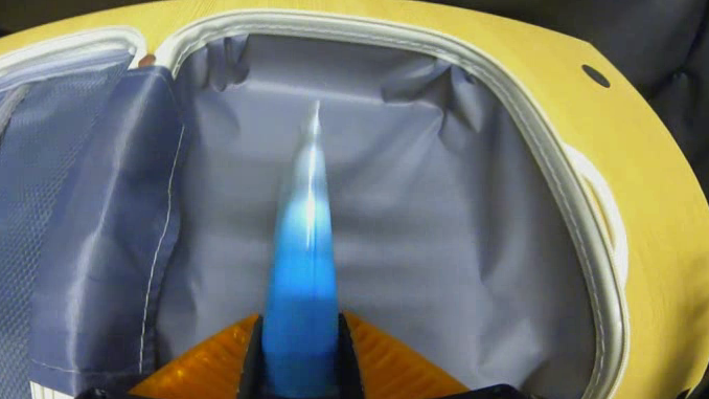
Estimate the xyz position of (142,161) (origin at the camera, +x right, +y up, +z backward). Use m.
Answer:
(-0.084, 0.016, -0.114)

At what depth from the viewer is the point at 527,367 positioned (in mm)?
142

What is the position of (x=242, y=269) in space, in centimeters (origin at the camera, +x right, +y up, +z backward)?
(-5.4, -4.0, -15.4)

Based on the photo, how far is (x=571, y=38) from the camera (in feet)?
1.535

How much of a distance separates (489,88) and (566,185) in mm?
90

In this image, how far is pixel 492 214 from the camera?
0.187m

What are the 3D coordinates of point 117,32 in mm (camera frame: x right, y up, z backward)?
(-149, 123, -151)

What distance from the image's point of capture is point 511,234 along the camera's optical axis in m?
0.173

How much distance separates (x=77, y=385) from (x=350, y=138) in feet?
0.674

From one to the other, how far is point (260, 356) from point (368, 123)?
175 millimetres

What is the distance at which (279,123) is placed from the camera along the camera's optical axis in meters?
0.208

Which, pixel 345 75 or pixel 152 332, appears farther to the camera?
pixel 345 75

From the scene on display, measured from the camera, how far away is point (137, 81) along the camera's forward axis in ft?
0.415

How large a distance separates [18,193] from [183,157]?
0.096 meters

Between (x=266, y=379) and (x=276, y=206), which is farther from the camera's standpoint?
(x=276, y=206)

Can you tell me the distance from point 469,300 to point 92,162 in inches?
7.80

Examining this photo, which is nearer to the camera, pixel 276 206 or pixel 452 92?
pixel 276 206

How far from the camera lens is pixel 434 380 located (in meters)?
0.089

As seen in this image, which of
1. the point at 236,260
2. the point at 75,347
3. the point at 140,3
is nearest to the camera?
the point at 75,347

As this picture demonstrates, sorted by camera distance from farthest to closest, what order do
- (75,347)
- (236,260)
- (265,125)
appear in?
(265,125) > (236,260) > (75,347)

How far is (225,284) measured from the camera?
0.485 ft

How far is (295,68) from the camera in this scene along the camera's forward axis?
210 mm

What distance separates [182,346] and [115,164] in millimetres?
94
